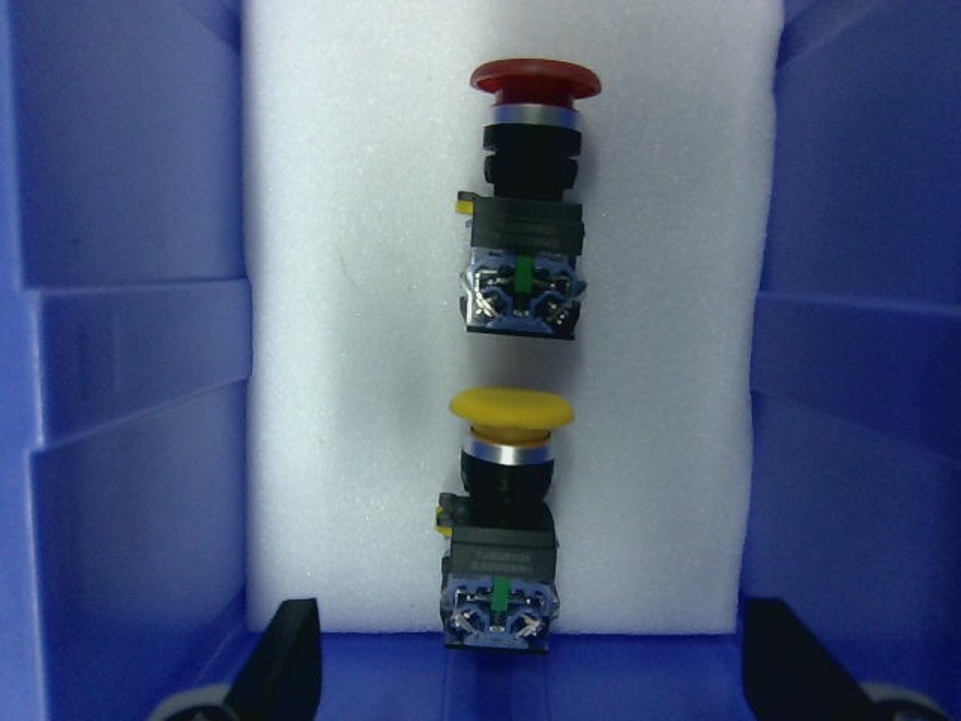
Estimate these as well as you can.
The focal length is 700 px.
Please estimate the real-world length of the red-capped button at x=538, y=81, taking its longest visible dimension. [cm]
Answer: ~3.7 centimeters
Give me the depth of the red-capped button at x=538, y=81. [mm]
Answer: ~195 millimeters
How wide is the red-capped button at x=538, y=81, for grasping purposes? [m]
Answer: ~0.012 meters
